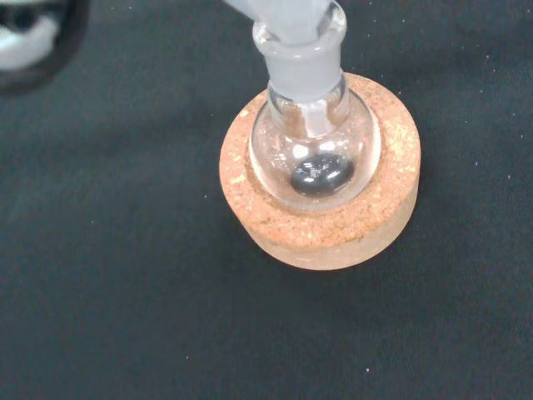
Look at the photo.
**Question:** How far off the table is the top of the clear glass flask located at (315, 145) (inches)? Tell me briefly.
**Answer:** Its top is 3.5 inches up.

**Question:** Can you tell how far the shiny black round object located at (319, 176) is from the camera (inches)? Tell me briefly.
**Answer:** It's roughly 7.3 inches from the lens.

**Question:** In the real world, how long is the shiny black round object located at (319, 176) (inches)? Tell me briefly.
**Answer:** Roughly 0.9 inches.

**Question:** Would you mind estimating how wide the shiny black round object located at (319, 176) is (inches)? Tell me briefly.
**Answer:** Around 0.6 inches, I'd say.

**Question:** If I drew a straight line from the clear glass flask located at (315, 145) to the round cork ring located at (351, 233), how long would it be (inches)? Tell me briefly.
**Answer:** Roughly 1.3 inches.

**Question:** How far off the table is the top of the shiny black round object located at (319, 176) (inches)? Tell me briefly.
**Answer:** It reaches 1.5 inches.

